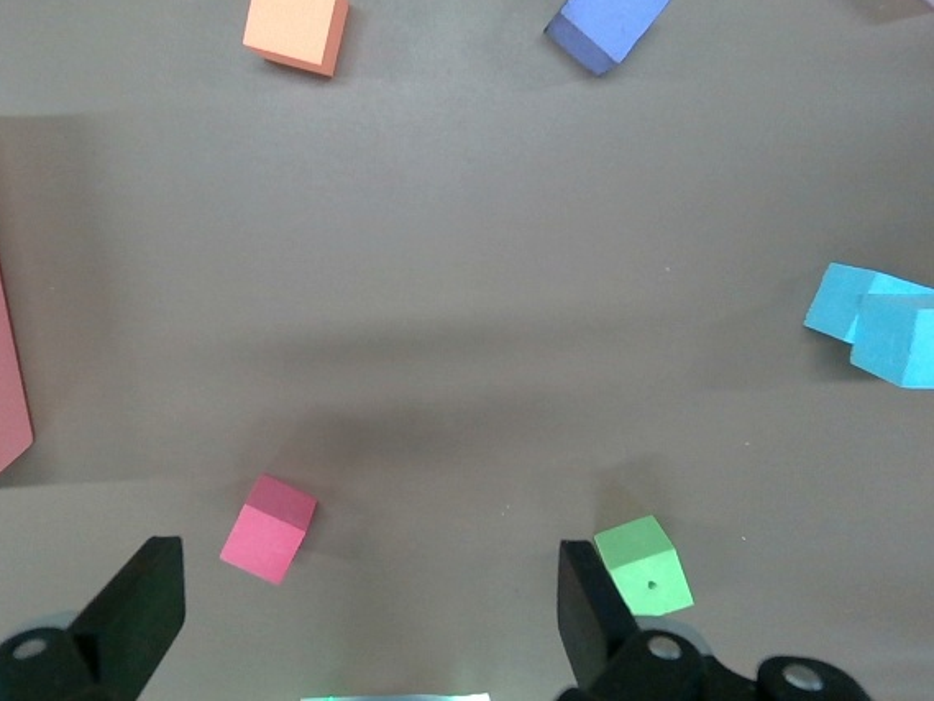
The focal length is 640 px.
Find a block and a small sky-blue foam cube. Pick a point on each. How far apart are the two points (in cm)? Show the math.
Block: pixel (618, 2), depth ~ 45.9 cm
Small sky-blue foam cube: pixel (895, 324), depth ~ 46.9 cm
Offset in the image plane ~ 31.4 cm
Depth offset = 46.9 - 45.9 = 1.0 cm
Total distance = sqrt(offset in the image plane**2 + depth offset**2) = sqrt(31.4**2 + 1.0**2) = 31.4 cm
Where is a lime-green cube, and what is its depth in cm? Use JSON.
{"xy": [636, 552], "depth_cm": 56.9}
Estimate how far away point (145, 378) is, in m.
0.587
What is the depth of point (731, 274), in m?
0.559
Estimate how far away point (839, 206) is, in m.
0.545
